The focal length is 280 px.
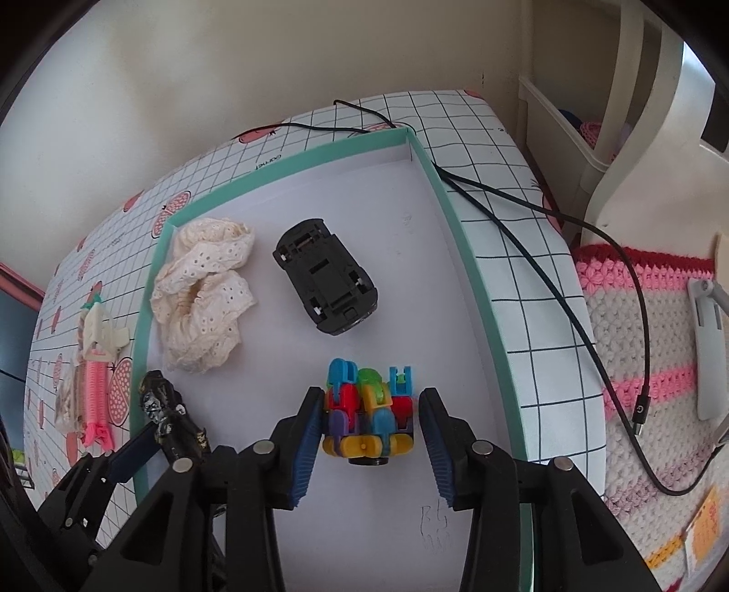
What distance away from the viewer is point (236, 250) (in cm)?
15.8

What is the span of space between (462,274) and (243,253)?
13.4 cm

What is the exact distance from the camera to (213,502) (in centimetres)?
6.2

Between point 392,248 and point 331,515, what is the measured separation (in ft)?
0.511

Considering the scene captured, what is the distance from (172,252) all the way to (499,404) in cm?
27.6

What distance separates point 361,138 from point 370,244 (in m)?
0.089

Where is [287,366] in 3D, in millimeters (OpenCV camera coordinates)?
(-47, 26, 153)

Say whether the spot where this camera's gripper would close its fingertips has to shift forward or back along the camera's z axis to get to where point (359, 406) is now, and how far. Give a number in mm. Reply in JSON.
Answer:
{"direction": "back", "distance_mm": 23}

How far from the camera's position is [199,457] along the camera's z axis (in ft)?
0.405

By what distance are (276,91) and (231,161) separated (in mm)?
144

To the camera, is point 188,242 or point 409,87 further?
point 409,87

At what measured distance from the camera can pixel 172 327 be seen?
0.152 metres

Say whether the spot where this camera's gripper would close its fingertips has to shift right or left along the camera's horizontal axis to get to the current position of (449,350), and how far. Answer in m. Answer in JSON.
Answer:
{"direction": "right", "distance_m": 0.040}

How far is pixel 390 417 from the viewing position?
100mm

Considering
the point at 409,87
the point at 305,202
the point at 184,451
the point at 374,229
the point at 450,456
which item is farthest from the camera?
the point at 409,87

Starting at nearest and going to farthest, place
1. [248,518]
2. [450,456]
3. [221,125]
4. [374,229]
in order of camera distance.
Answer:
[248,518] < [450,456] < [374,229] < [221,125]

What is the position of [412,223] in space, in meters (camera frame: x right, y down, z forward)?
(0.027, -0.062, 0.170)

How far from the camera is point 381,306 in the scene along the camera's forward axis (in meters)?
0.154

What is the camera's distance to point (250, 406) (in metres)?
0.149

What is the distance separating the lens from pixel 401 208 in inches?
6.93

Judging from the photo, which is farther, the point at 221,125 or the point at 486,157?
the point at 221,125

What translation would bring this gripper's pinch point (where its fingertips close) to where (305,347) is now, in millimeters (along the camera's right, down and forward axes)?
(-38, -21, 25)

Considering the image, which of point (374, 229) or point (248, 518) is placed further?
point (374, 229)

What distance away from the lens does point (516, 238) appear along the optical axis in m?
0.154

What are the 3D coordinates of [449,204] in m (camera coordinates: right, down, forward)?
(0.043, -0.063, 0.138)

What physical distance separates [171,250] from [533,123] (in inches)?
17.75

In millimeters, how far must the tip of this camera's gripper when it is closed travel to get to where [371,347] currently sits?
29
